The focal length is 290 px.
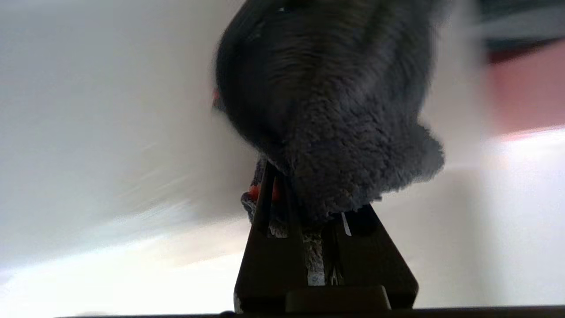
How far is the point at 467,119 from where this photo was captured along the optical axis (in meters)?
0.204

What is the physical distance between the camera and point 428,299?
0.684 ft

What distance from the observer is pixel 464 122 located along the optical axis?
20.4cm

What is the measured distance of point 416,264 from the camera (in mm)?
209

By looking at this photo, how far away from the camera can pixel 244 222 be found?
0.215 meters

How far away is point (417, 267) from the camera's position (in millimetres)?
209
